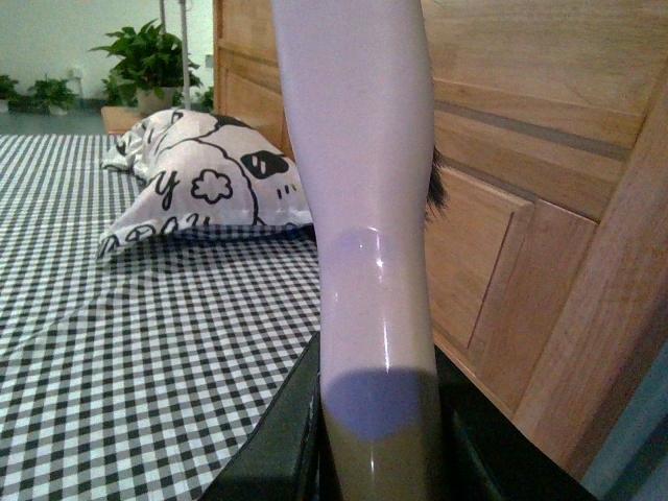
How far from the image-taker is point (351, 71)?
9.7 centimetres

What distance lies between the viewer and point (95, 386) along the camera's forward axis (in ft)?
1.491

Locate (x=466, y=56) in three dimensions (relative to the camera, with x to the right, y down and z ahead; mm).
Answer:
(174, -262, 545)

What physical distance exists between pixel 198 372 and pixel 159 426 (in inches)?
3.33

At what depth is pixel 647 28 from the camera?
0.371 meters

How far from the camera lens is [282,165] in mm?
805

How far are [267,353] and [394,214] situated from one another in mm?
479

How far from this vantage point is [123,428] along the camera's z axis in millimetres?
411

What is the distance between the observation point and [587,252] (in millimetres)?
423

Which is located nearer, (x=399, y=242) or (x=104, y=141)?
(x=399, y=242)

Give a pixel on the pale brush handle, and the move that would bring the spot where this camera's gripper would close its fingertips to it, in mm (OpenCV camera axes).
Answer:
(360, 188), offset (-2, -37, -10)

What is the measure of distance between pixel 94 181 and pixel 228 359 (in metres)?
0.767

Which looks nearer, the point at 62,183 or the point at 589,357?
the point at 589,357

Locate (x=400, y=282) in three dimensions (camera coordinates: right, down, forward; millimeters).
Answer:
(13, 5, 82)

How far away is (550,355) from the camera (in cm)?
46.4

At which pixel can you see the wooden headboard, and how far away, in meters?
(522, 209), 0.494 meters

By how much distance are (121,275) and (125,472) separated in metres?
0.373

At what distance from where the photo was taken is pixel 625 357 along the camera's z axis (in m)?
0.400

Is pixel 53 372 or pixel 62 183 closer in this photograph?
pixel 53 372
